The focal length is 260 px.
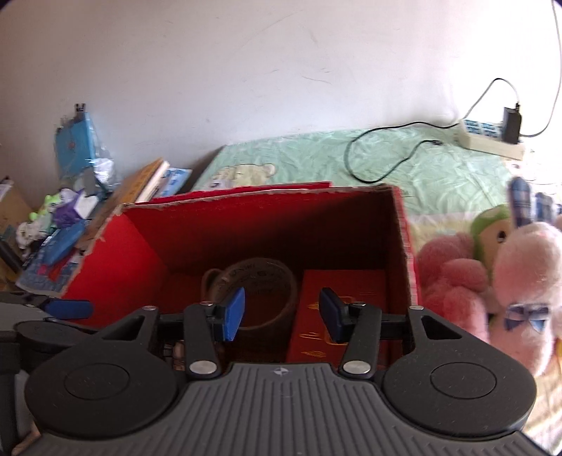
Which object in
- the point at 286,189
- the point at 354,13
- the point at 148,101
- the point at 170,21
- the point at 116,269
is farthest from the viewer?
the point at 148,101

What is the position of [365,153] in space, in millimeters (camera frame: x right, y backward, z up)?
(162, -484, 145)

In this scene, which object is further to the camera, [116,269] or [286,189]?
[116,269]

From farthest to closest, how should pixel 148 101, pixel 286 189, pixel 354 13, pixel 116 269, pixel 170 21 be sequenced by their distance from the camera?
1. pixel 148 101
2. pixel 170 21
3. pixel 354 13
4. pixel 116 269
5. pixel 286 189

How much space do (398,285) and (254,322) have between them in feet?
0.55

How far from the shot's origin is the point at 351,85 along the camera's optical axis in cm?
50.1

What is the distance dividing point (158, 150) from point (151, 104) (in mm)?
150

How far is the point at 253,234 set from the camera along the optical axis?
261 mm

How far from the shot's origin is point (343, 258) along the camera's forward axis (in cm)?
25.8

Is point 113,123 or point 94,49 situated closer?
point 94,49

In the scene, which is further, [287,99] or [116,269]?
[287,99]

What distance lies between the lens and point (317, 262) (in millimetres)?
270

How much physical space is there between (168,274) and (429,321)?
13.92 inches

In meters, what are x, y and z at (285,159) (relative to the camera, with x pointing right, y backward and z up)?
(0.006, -0.528, 0.140)

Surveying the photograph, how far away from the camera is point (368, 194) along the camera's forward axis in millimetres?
201

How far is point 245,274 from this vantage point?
10.79 inches

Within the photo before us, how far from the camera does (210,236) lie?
0.906 ft

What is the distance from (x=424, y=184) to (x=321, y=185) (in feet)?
0.86

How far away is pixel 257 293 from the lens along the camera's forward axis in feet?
0.98

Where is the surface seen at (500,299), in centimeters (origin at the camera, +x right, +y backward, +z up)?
(16.3, -14.0, -5.4)

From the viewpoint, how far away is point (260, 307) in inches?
11.31

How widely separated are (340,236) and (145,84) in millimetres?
653

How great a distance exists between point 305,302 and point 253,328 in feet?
0.18
